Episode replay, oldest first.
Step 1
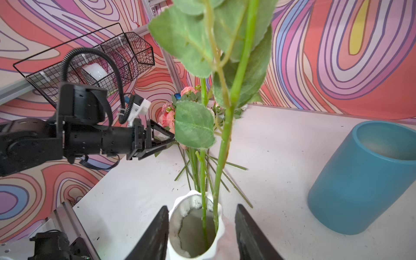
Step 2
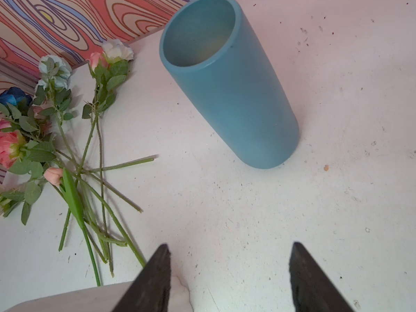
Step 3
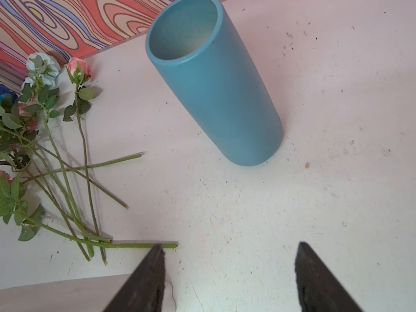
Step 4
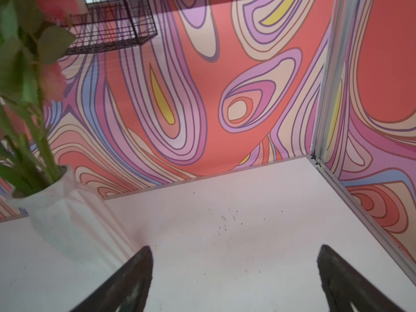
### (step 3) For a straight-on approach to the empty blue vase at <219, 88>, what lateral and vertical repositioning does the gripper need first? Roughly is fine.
1 centimetre to the left, 2 centimetres up

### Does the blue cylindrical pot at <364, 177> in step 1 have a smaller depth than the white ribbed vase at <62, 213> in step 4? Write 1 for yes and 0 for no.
1

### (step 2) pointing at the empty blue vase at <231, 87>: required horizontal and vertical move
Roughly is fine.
0 centimetres to the right, 3 centimetres up

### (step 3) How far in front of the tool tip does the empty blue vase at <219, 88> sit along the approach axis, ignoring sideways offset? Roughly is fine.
13 centimetres

